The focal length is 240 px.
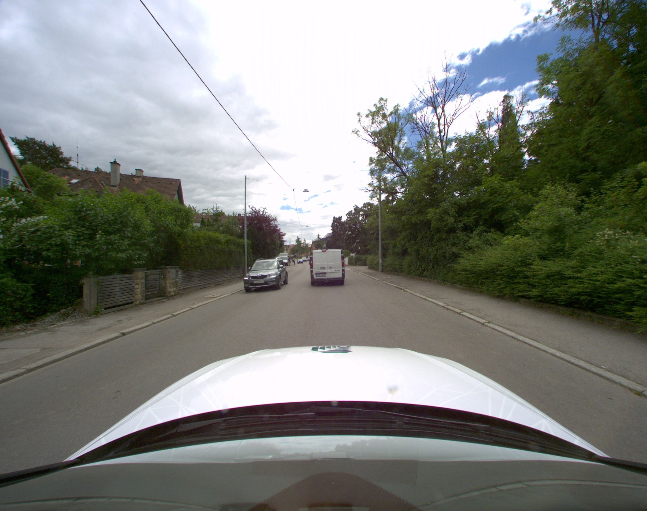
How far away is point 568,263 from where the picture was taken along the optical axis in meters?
5.37

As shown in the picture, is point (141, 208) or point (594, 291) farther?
point (141, 208)

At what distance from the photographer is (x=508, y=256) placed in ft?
23.9

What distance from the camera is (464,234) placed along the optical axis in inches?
457

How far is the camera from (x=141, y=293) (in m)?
8.48

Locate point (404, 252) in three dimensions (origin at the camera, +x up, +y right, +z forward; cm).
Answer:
(12, 595, 1890)

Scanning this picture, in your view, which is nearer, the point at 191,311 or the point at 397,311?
the point at 397,311

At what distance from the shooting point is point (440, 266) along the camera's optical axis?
1213 cm

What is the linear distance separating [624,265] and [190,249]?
1390 cm

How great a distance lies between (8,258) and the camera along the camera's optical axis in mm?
5785

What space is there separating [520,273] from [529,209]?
14.1 ft

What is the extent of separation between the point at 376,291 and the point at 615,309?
6672 mm

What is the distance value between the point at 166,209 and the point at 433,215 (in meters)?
11.8

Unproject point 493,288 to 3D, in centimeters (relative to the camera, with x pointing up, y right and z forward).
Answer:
(-109, 531, 779)

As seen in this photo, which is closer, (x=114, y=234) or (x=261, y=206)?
(x=114, y=234)

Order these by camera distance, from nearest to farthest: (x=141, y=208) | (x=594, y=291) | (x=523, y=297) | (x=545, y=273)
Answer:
(x=594, y=291) → (x=545, y=273) → (x=523, y=297) → (x=141, y=208)

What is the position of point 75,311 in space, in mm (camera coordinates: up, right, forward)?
(-1500, -6720, 6438)

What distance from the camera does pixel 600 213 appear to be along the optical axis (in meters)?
6.60

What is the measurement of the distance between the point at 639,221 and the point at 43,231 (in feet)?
50.2

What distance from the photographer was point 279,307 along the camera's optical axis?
24.2ft

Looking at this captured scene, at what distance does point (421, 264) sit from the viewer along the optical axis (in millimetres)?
14386

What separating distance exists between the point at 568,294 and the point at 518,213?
21.6 ft

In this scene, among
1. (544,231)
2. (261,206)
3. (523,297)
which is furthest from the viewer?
(261,206)
